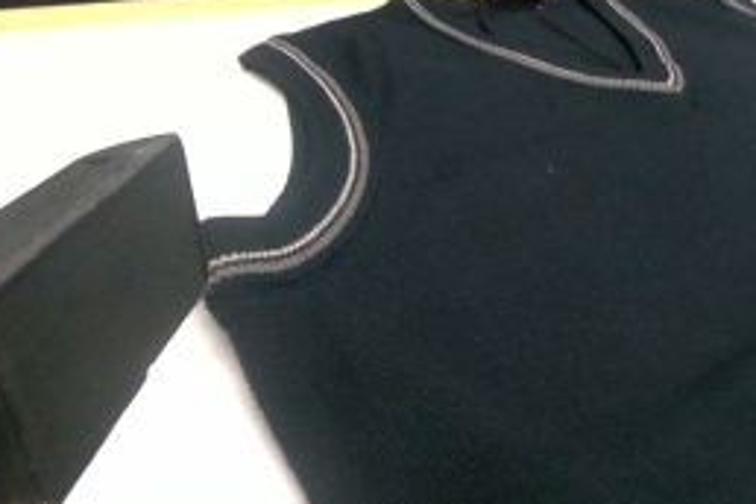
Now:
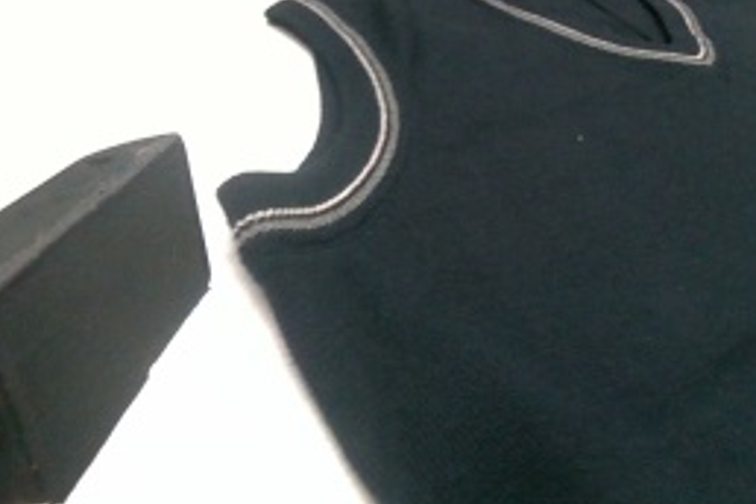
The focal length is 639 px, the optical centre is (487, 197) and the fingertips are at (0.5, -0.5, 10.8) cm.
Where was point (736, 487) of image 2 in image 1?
out of view
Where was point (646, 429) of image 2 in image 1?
[613, 460]
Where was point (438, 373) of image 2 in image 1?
[401, 412]
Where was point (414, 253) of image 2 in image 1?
[381, 291]
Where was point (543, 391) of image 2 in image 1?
[508, 425]
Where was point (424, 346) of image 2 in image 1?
[388, 385]
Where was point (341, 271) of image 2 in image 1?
[306, 312]
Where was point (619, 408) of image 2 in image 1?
[587, 440]
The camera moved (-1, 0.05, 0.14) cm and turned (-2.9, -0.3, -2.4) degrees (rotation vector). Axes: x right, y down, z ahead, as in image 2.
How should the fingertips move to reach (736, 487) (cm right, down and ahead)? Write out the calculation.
In image 1: out of view, so can't triangulate
Estimated depth ≈ 14.5 cm
Right of the camera = (x − centre x) × depth ÷ focal length = (736 − 487) × 14.5 ÷ 639 = 5.7 cm
Down from the camera = (y − centre y) × depth ÷ focal length = (487 − 197) × 14.5 ÷ 639 = 6.6 cm
Offset = (right, down, depth) − fingertips = (5.7, 6.6, 14.5) − (0.5, -0.5, 10.8) = (5.2, 7.1, 3.7) cm
Between the fingers? no
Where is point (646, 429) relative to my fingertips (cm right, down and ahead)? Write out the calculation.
In image 1: (613, 460)
Lens distortion: small
Corrected for the turn = (613, 460) rotated by (2.9, 0.3, 2.4) degrees = (604, 428)
Parallax in x = 604 − 646 = -42 px
Pixels from centre = 604 − 487 = 117 px
Depth = (focal length × move right − pixels from centre × move ahead) ÷ parallax = (639 × (-1) − 117 × 0.14) ÷ (-42) = (-639 − 16.38) ÷ (-42) = -655.38 ÷ (-42) = 15.6 cm
Right of the camera = (x − centre x) × depth ÷ focal length = (646 − 487) × 15.6 ÷ 639 = 3.9 cm
Down from the camera = (y − centre y) × depth ÷ focal length = (429 − 197) × 15.6 ÷ 639 = 5.7 cm
Offset = (right, down, depth) − fingertips = (3.9, 5.7, 15.6) − (0.5, -0.5, 10.8) = (3.4, 6.2, 4.8) cm
Between the fingers? no
